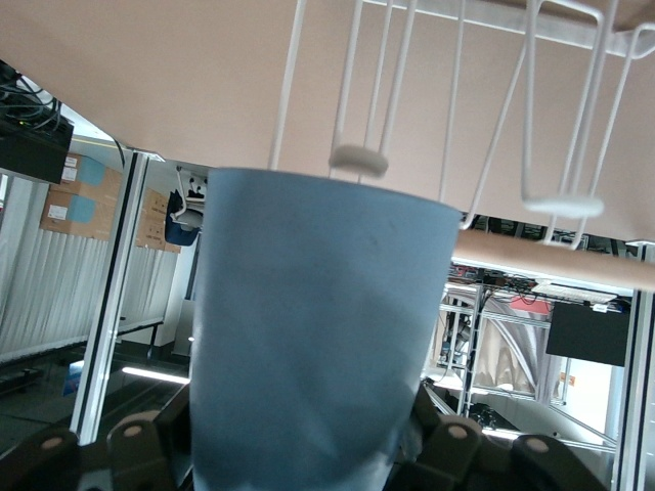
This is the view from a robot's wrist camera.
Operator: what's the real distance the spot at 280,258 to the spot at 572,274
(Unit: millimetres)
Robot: 160
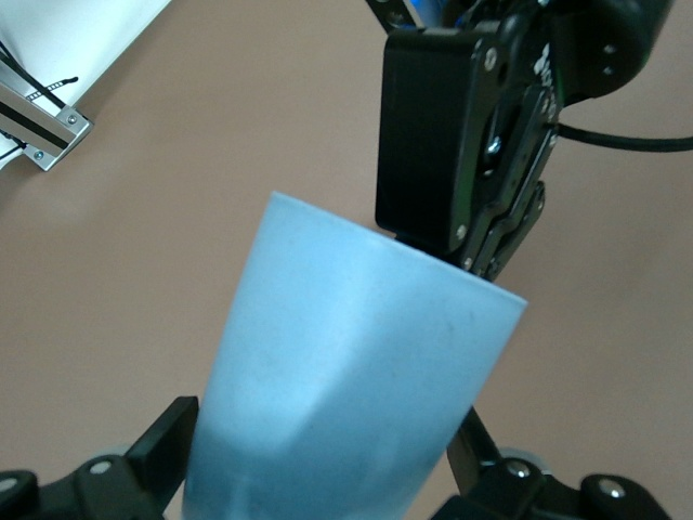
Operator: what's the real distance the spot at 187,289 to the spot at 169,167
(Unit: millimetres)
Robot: 154
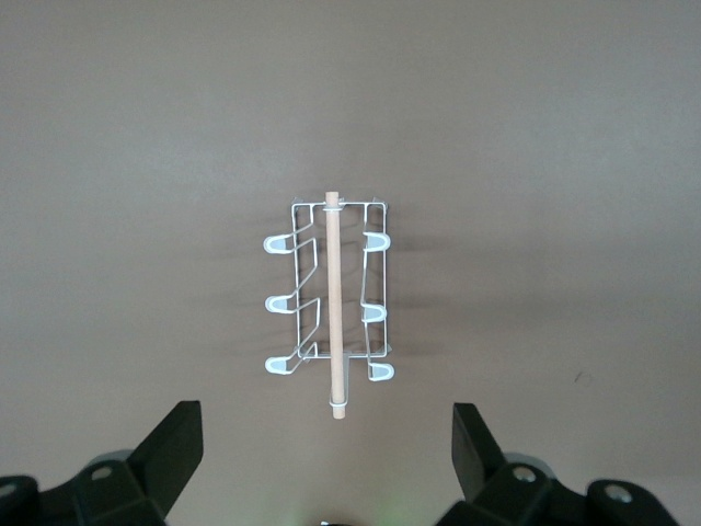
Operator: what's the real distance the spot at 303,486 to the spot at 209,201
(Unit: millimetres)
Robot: 473
